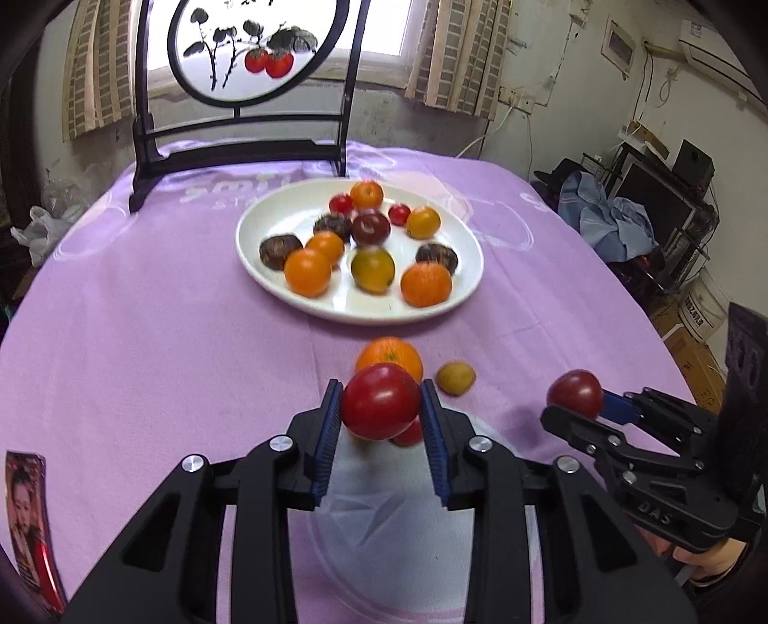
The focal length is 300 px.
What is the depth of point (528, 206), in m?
0.486
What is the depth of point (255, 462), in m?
0.069
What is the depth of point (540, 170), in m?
1.154
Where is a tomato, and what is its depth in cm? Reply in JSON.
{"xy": [379, 401], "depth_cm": 10.4}
